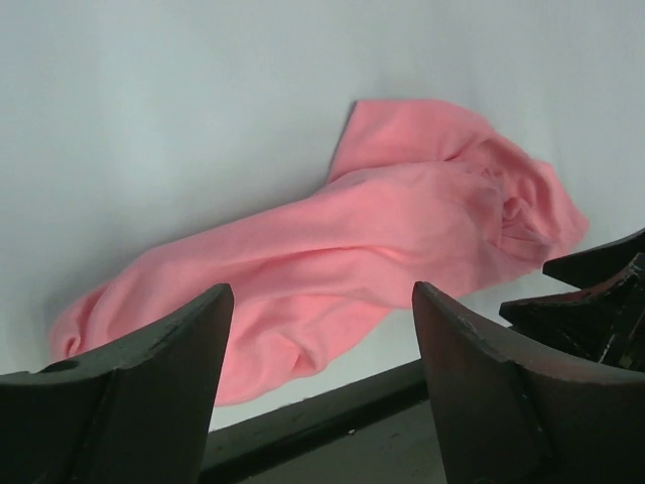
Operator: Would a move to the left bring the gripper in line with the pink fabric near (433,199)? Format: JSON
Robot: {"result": false}
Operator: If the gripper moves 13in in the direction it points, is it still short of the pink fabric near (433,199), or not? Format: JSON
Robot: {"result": false}
